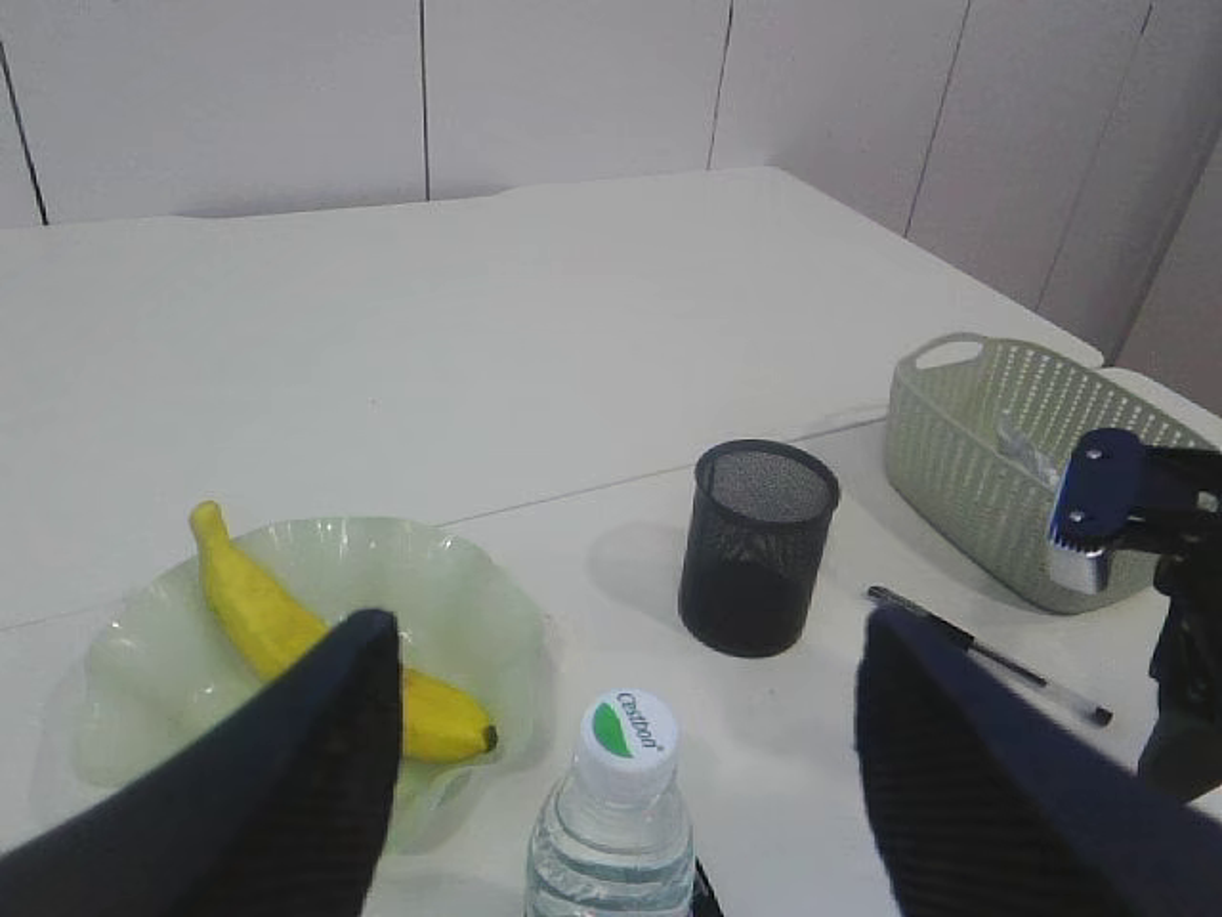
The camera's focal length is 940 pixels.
Prompt: Suppose I rotate this shot 90° counterclockwise to make it portrait. Will the yellow banana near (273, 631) sit lower or higher in the frame than the bottle cap near (625, 759)?
Response: lower

Prompt: Suppose the robot picks up the bottle cap near (625, 759), then the yellow banana. Which way does its hand move between the picks, right or left?
Response: left

Prompt: To reach the pale green plate near (167, 677) from the image centre, should the gripper move towards or away from the image's right edge?
Response: away from

